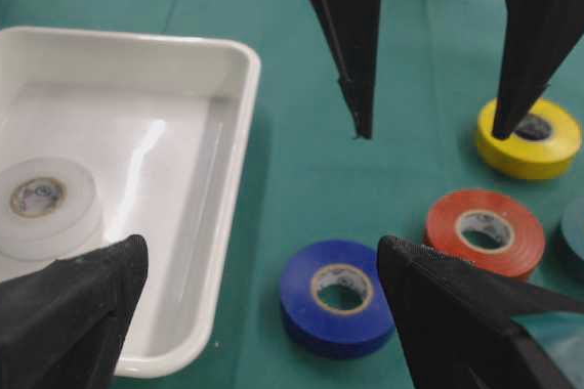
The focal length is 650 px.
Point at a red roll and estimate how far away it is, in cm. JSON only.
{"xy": [513, 232], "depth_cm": 41.9}
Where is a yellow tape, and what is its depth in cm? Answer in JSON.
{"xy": [517, 157], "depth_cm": 46.5}
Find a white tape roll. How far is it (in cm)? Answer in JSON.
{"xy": [40, 210], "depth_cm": 43.0}
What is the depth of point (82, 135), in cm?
50.4
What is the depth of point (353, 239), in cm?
44.0
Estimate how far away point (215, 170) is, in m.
0.477
